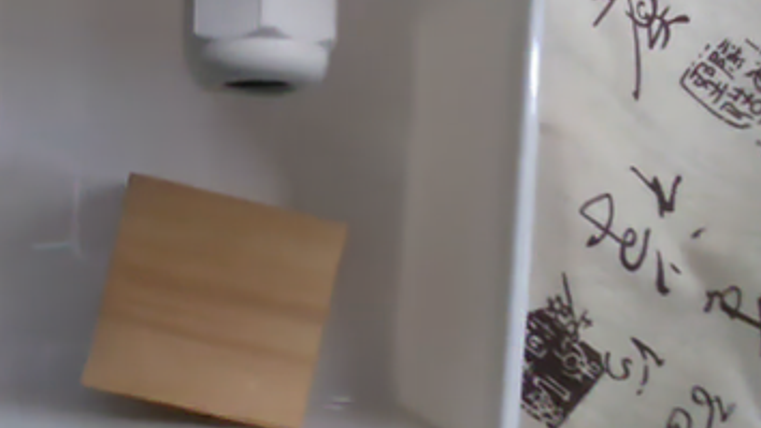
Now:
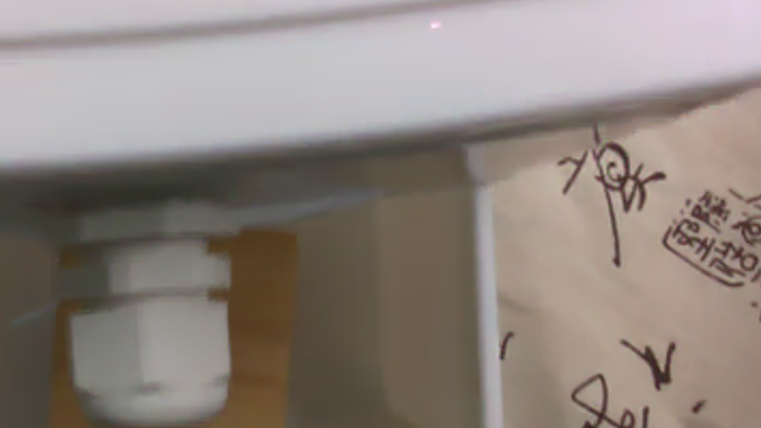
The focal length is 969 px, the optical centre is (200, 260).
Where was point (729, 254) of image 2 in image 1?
[740, 99]
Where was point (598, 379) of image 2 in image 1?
[606, 198]
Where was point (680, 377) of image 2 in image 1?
[683, 207]
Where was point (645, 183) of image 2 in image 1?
[671, 24]
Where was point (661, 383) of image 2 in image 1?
[664, 211]
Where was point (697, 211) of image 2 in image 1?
[714, 57]
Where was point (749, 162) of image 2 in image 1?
out of view
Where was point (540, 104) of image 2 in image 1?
out of view
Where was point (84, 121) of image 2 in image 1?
out of view
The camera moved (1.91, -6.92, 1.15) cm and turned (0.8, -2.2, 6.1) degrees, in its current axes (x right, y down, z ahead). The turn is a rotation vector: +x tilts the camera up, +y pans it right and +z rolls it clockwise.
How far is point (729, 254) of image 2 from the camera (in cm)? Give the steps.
Match in image 1: (740, 99)
Lens distortion: small
With the camera's turn undone = (740, 99) rotated by (-0.8, 2.2, -6.1) degrees = (768, 50)
Shift in y = 50 − 254 = -204 px
Pixels from centre = 50 − 260 = -210 px
Depth = (focal length × move down − pixels from centre × move ahead) / shift = (969 × (-6.92) − (-210) × 1.15) / (-204) = (-6705.48 − (-241.5)) / (-204) = -6463.98 / (-204) = 31.7 cm
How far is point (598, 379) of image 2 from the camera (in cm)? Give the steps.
Match in image 1: (606, 198)
Lens distortion: small
With the camera's turn undone = (606, 198) rotated by (-0.8, 2.2, -6.1) degrees = (642, 165)
Shift in y = 165 − 379 = -214 px
Pixels from centre = 165 − 260 = -95 px
Depth = (focal length × move down − pixels from centre × move ahead) / shift = (969 × (-6.92) − (-95) × 1.15) / (-214) = (-6705.48 − (-109.25)) / (-214) = -6596.23 / (-214) = 30.8 cm
